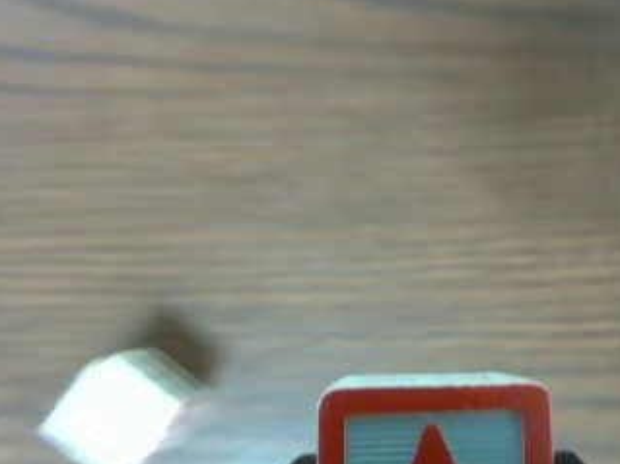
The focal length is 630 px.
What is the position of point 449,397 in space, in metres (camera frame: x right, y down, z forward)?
(0.017, 0.020, 0.076)

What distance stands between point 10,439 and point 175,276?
90 millimetres

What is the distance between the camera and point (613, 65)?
230 mm

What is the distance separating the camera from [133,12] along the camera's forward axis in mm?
273

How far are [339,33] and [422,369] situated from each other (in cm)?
13.5

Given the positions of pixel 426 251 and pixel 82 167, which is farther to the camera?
pixel 82 167

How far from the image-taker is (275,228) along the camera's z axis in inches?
9.94

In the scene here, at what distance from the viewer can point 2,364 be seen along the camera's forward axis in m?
0.270

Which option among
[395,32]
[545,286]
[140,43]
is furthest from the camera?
[140,43]

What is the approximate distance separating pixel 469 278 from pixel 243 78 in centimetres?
11.8

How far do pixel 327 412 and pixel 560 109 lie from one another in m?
0.195

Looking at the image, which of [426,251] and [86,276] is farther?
[86,276]

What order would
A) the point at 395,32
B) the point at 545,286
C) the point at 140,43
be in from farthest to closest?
the point at 140,43 → the point at 395,32 → the point at 545,286

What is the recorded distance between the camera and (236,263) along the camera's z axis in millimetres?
254

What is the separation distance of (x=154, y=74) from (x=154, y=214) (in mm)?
56

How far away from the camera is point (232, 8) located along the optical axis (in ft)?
0.868

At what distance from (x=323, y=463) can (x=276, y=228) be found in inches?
7.04

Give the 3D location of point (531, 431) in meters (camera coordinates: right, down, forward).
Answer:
(0.028, 0.025, 0.075)

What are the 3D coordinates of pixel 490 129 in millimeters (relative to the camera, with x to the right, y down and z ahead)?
(70, -40, 238)

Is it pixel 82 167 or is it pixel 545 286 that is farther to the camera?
pixel 82 167

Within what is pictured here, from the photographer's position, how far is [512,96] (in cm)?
23.8

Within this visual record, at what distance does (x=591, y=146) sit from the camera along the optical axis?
0.229 metres

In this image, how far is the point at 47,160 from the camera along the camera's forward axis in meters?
0.274
